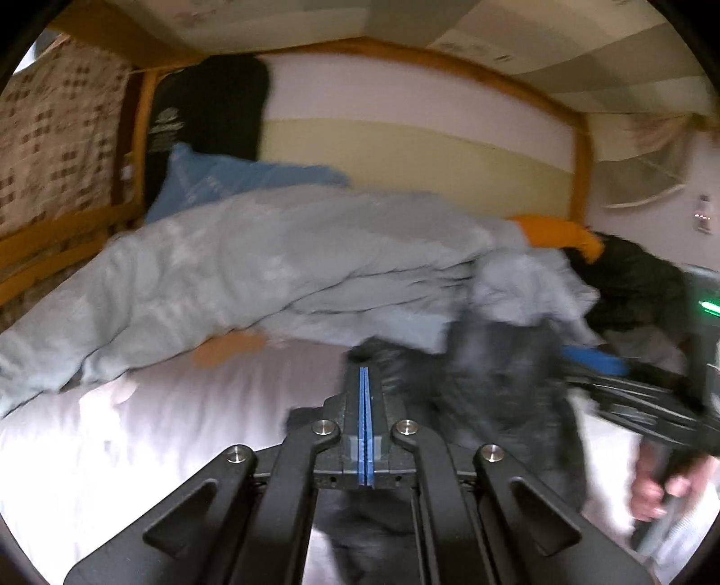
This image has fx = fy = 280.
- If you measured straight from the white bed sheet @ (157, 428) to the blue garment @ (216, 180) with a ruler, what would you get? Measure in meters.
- 0.767 meters.
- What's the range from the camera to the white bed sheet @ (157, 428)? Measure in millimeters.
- 251 millimeters.
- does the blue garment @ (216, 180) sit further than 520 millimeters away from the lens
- Yes.
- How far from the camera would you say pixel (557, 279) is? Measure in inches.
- 23.0 inches.
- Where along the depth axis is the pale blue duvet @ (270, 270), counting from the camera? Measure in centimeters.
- 52.5 centimeters.
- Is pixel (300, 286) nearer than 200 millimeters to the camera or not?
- No.
